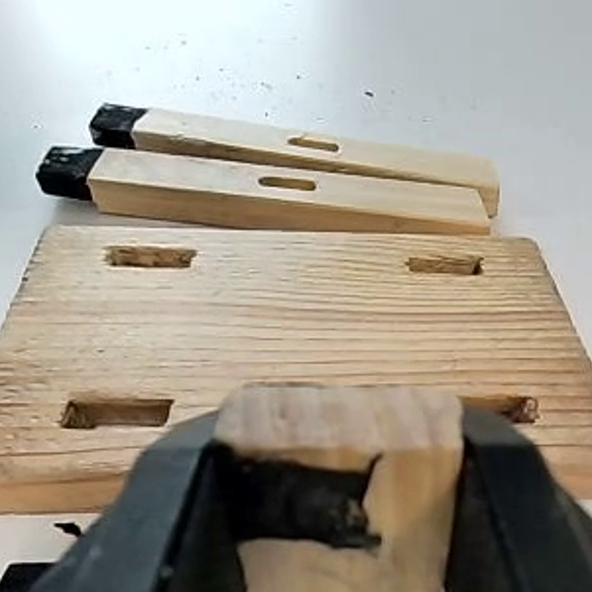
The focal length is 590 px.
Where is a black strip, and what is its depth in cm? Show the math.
Position in the image: (63, 172)
Endpoints: (62, 197), (71, 149)
Size in the image = sqrt((71 - 62)**2 + (197 - 149)**2) = 49 px
Real size ~ 2.7 cm
Depth = focal length * real size / size in the image = 590 * 2.7 / 49 = 32.5 cm
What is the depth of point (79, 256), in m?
0.258
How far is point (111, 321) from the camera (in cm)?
23.5
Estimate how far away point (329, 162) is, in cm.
33.0
